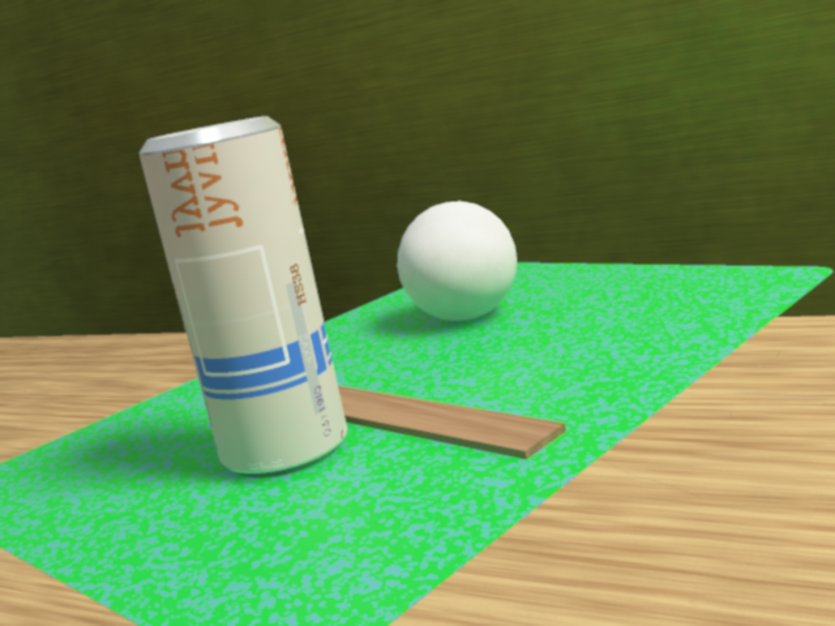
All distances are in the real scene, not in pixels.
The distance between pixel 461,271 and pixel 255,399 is 16.9 cm.
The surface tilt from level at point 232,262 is 90°.
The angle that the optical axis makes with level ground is 15°.
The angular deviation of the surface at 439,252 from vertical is 24°.
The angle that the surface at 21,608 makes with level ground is 0°.
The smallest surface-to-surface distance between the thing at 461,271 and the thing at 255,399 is 11.4 cm.
